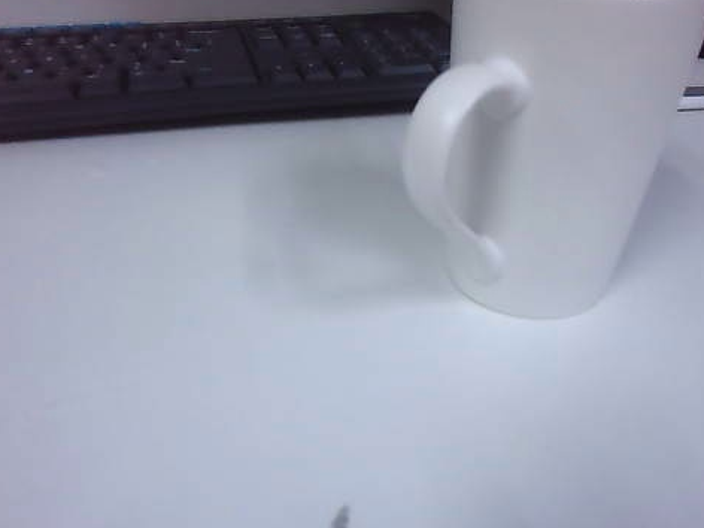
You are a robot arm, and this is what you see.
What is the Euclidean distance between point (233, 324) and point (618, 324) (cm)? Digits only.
14.9

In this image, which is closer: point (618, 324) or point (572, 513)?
point (572, 513)

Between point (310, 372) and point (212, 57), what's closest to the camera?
point (310, 372)

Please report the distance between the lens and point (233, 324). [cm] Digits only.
25.9

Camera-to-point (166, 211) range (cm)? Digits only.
32.5

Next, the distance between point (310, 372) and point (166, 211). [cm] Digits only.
12.9

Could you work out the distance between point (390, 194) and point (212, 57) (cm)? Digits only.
15.6

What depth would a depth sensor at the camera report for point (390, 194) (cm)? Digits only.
34.2

